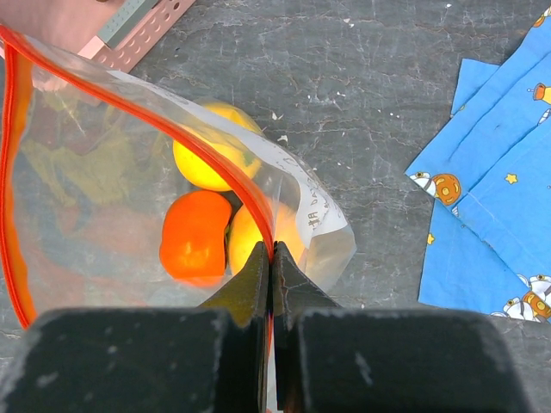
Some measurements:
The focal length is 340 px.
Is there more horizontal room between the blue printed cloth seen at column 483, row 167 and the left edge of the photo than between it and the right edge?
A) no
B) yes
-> B) yes
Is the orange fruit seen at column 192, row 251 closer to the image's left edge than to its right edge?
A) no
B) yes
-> B) yes
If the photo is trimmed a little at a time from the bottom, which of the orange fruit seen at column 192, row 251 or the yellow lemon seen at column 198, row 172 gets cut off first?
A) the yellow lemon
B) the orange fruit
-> B) the orange fruit
